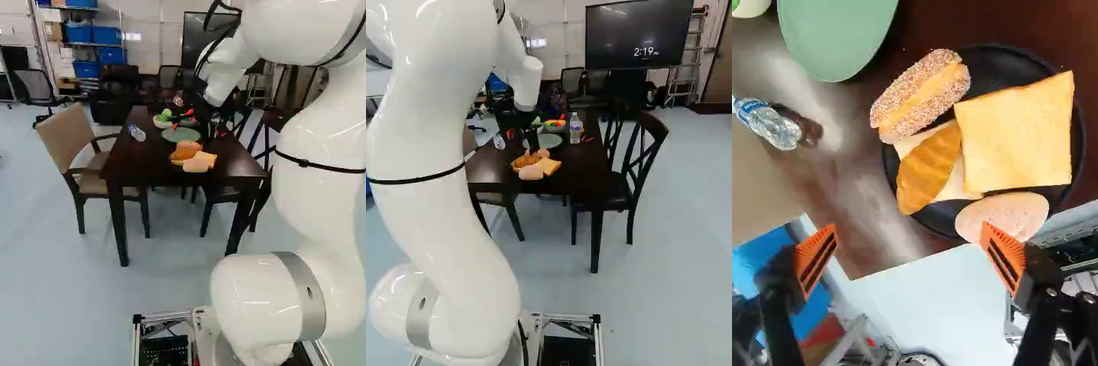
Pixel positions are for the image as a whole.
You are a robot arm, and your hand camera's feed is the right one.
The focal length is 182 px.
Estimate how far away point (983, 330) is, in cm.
126.9
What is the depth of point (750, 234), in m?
0.531
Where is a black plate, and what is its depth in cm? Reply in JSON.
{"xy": [985, 69], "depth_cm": 20.8}
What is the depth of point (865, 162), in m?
0.337
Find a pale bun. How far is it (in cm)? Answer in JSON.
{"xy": [1003, 214], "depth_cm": 19.7}
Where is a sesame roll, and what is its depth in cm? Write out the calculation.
Location: (919, 95)
Opposite edges: (878, 128), (961, 62)
Apparent size = √((961 - 878)² + (128 - 62)²) = 106 px
Physical size ≈ 11.9 cm
Distance = focal length · physical size / apparent size = 182 · 11.9 / 106 = 20.4 cm
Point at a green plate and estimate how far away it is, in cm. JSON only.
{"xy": [837, 34], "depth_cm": 28.2}
